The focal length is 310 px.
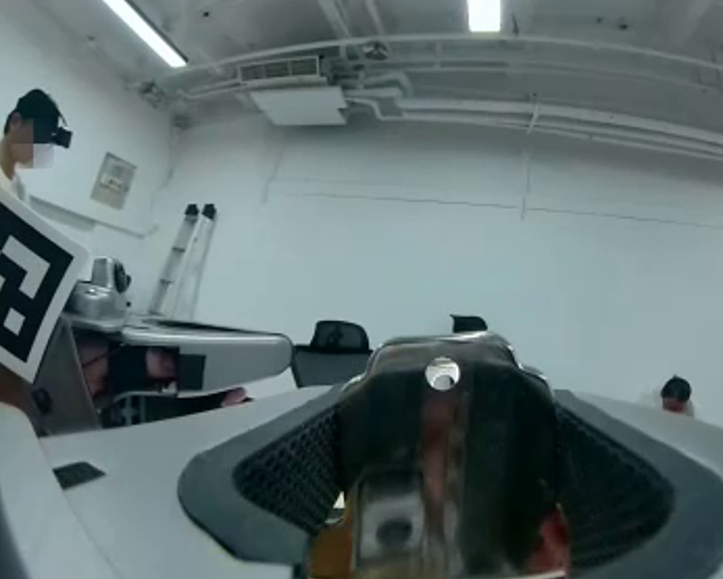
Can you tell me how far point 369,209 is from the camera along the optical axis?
8.867ft

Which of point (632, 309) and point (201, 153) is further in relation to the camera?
point (201, 153)

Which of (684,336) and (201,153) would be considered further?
(201,153)

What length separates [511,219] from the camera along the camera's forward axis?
2.267m

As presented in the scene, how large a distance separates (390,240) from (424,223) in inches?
12.41

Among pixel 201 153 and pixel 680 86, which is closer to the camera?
pixel 680 86

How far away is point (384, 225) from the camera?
2.643m

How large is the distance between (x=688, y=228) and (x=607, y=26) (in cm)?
194.4

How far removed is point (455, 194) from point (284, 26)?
7.223ft

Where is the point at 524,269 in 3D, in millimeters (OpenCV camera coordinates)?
(1255, -127, 2210)

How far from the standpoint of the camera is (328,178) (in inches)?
113.29

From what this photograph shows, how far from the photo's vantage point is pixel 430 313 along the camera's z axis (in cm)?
245.1

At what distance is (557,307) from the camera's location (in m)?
2.096

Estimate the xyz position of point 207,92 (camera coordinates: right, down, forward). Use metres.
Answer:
(-1.706, -1.911, 2.847)

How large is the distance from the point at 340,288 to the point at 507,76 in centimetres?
239.0

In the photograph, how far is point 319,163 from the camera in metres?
2.930

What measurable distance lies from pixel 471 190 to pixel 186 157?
342.6 centimetres

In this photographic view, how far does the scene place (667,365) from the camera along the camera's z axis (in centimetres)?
171.2

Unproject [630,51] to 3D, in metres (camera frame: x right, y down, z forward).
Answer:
(1.605, -1.488, 1.104)

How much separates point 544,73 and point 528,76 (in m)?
0.153

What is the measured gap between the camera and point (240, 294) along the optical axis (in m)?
3.075
